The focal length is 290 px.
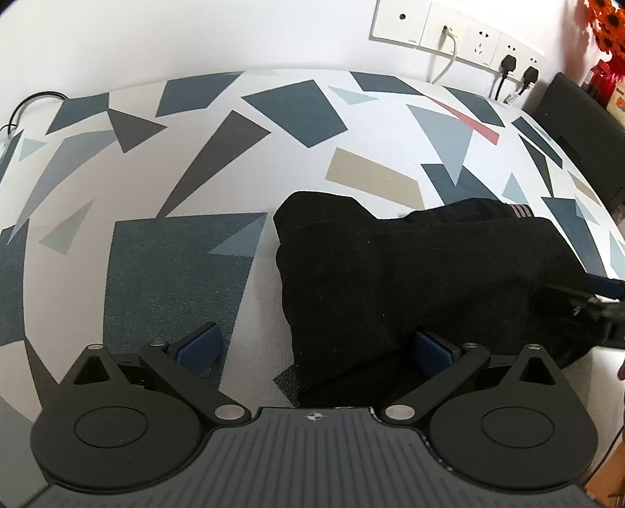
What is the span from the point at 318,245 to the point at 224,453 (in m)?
0.098

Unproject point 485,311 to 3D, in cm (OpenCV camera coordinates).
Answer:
(9.4, 3.0, 13.7)

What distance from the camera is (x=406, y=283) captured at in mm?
136

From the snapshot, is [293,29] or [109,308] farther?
[293,29]

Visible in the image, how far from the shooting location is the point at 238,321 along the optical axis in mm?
161

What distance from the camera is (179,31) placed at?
27.6cm

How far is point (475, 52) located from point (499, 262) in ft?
1.549

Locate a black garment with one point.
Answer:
(410, 274)

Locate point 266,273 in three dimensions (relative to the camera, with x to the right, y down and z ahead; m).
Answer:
(-0.029, 0.011, 0.180)

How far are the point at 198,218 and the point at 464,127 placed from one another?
1.180 feet

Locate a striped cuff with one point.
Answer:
(522, 212)

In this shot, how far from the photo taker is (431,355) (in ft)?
0.359

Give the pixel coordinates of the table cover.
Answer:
(234, 164)

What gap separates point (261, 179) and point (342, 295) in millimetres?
139

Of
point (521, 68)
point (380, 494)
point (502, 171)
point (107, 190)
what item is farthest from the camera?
point (521, 68)

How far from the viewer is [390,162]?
261mm

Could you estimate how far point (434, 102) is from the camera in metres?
0.365

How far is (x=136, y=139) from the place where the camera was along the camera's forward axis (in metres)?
0.242

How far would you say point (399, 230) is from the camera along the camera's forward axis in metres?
0.158
